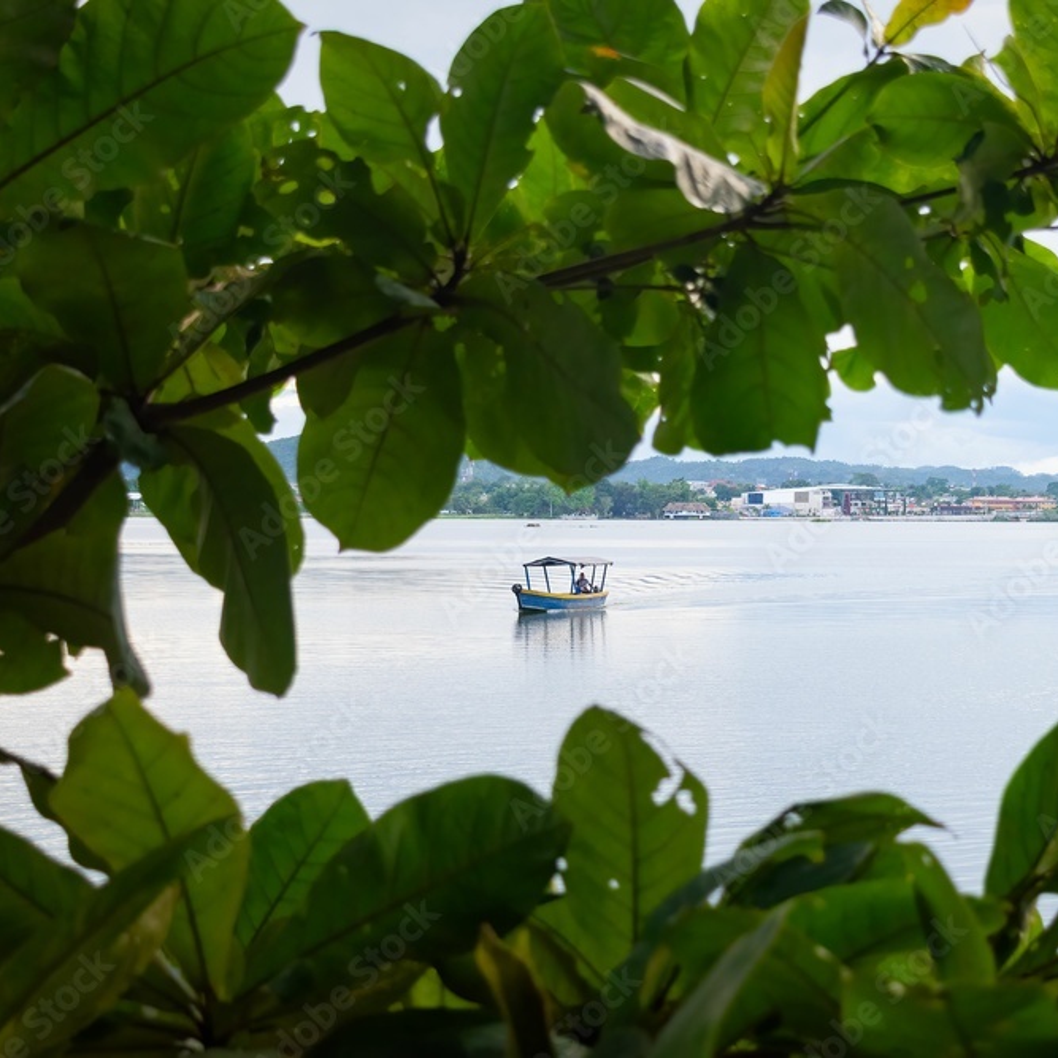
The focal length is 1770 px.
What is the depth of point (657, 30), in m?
1.480
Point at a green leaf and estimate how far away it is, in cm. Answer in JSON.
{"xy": [419, 884], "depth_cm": 107.4}
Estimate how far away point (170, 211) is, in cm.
151.4
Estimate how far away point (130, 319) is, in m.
1.253
